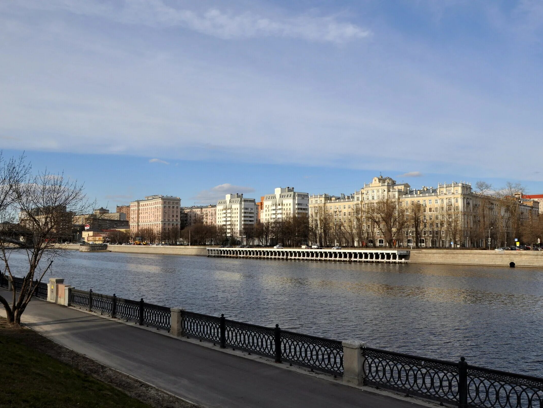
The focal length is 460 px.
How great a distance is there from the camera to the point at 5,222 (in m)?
23.7

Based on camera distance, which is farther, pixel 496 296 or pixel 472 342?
pixel 496 296

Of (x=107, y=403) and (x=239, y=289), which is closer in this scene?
(x=107, y=403)

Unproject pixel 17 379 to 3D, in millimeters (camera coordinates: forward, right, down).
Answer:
(9481, -5212, 3597)

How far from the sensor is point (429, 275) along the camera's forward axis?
59808mm

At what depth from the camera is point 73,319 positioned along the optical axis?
20005 millimetres

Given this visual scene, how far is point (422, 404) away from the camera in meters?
9.98

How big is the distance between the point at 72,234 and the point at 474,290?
1406 inches

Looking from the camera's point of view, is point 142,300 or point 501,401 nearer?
point 501,401

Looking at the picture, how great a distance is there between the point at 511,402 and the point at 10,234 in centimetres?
2508

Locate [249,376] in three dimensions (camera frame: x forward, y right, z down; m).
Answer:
(11.86, -0.57, 4.48)

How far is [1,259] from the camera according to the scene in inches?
755

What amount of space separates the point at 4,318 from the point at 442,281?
4472 centimetres

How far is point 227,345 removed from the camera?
14812 millimetres

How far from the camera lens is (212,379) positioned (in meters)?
11.6

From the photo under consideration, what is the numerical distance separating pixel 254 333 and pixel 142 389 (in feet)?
13.6

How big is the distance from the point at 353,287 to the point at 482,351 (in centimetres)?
2588

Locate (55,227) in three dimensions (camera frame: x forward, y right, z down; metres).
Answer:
(20.35, -9.52, 1.06)

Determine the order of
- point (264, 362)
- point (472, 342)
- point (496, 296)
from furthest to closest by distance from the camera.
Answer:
point (496, 296) → point (472, 342) → point (264, 362)

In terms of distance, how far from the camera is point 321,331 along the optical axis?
24.3 m

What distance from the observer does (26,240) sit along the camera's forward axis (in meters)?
25.9

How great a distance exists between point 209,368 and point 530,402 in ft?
25.4

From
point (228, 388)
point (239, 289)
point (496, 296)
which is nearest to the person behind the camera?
point (228, 388)
